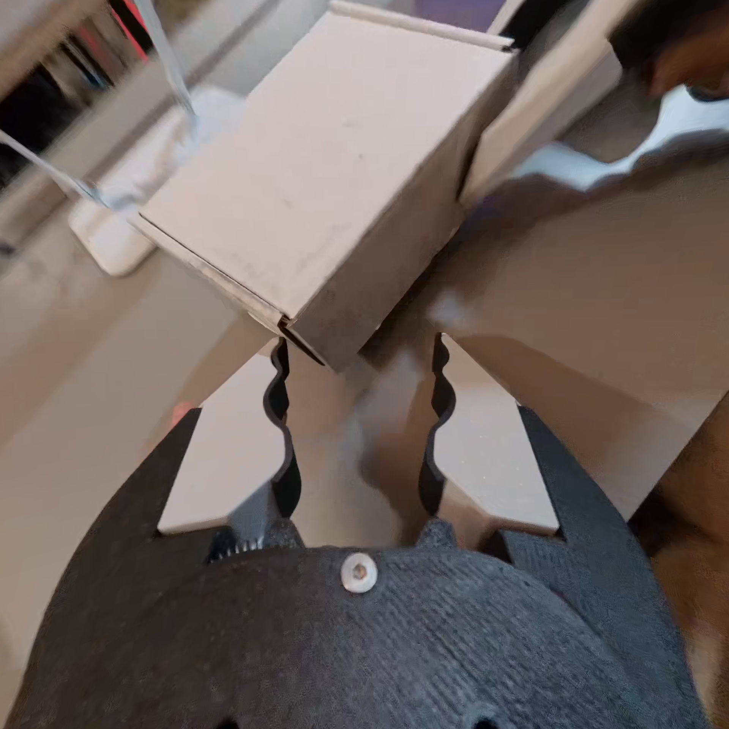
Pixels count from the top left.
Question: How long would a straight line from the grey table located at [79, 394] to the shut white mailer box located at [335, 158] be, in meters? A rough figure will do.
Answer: About 0.27 m.

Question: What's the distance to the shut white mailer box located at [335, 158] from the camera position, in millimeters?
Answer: Estimated at 128 mm.

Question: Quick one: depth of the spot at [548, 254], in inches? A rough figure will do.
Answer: I'd say 7 in.

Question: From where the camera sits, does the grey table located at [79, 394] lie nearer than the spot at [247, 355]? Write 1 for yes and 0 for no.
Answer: 0

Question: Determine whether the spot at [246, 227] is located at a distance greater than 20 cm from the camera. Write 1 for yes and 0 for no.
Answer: 0

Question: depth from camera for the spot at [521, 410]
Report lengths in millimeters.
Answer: The camera is 89 mm from the spot at [521, 410].

